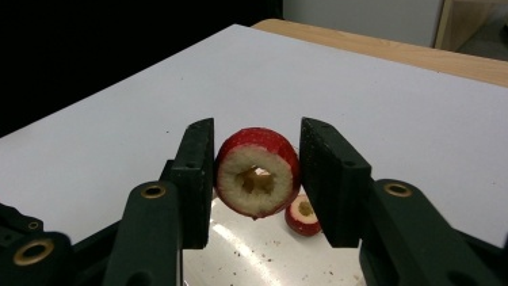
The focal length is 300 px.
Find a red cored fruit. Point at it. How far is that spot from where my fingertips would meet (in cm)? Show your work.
Where the fingertips would meet: at (255, 140), depth ≈ 11.2 cm
Red cored fruit: at (258, 180), depth ≈ 8.6 cm
Ahead = object depth - fingertip depth = 8.6 - 11.2 = -2.6 cm
Right of the fingertips ≈ -0.1 cm
Down from the fingertips ≈ 1.0 cm
Distance = √(ahead² + right² + down²) = √((-2.6)² + (-0.1)² + 1.0²) = 2.8 cm
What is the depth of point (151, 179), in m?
0.321
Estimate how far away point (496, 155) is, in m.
0.254
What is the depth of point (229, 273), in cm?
22.0
